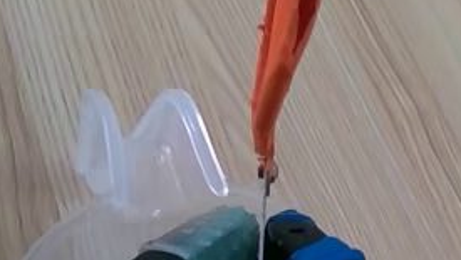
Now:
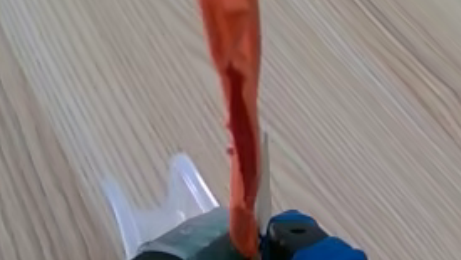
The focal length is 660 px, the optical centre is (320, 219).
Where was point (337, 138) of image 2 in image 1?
[299, 117]
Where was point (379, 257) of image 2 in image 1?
hidden
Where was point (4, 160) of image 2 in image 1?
out of view
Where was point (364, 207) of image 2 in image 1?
[311, 193]
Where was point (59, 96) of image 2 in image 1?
out of view
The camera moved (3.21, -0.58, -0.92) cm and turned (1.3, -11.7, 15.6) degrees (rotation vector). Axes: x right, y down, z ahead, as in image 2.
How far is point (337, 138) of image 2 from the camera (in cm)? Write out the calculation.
In image 1: (299, 117)
Lens distortion: small
With the camera's turn undone = (299, 117) rotated by (-1.3, 11.7, -15.6) degrees = (408, 122)
Disparity in x = 408 − 337 = 71 px
Pixels from centre = 408 − 320 = 88 px
Depth = (focal length × move right − pixels from centre × move ahead) / disparity = (660 × 3.21 − 88 × (-0.92)) / 71 = (2118.6 − (-80.96)) / 71 = 2199.56 / 71 = 31.0 cm
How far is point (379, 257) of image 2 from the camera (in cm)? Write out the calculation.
In image 1: hidden, so can't triangulate
Depth by eye ≈ 28.1 cm
